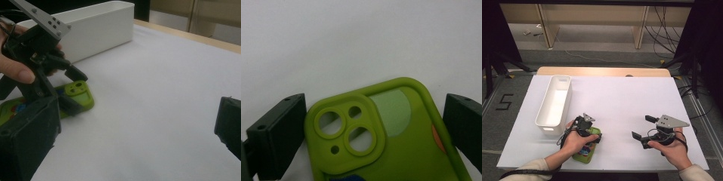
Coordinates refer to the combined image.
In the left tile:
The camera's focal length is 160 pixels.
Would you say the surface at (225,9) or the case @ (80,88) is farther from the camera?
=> The surface at (225,9)
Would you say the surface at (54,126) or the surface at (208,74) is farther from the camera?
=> The surface at (208,74)
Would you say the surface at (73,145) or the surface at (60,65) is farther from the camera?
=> The surface at (60,65)
